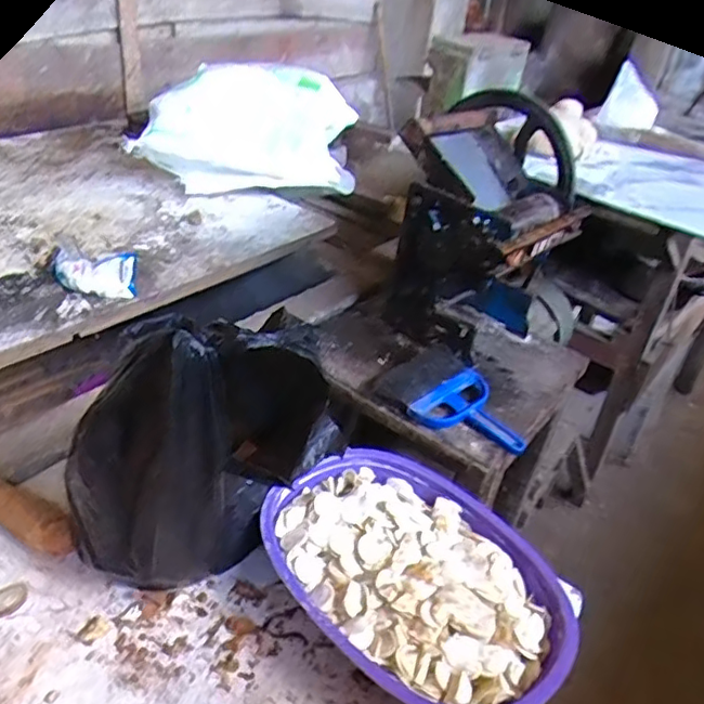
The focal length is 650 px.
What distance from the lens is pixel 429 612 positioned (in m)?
0.553

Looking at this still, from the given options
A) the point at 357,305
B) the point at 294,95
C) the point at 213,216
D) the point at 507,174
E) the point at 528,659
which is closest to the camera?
the point at 528,659

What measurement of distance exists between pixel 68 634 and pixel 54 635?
0.012 m

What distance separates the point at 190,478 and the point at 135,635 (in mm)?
193

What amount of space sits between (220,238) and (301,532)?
726 mm

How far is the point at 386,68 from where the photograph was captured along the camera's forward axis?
265.9 cm

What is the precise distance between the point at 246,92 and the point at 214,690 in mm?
1204

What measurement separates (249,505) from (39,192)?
3.209 ft

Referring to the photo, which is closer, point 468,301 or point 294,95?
point 468,301

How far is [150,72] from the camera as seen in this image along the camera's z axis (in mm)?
1809

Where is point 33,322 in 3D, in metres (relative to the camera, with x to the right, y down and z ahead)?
(-0.451, -0.042, 0.915)

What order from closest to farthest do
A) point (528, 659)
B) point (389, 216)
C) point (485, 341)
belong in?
point (528, 659) → point (485, 341) → point (389, 216)

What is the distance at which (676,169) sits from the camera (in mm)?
1056

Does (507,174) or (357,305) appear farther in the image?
(357,305)

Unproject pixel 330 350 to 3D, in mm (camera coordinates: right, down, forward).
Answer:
(-31, -2, 957)

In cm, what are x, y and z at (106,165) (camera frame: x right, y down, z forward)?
(-55.0, -41.9, 144.9)

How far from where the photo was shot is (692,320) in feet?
4.665

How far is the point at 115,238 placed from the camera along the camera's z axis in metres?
1.165

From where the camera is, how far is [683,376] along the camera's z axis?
191.8 cm

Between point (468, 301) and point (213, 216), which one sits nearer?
point (468, 301)

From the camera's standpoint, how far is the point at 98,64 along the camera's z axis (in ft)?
5.558

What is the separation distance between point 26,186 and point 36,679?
3.468ft

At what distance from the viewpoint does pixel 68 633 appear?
57.7cm
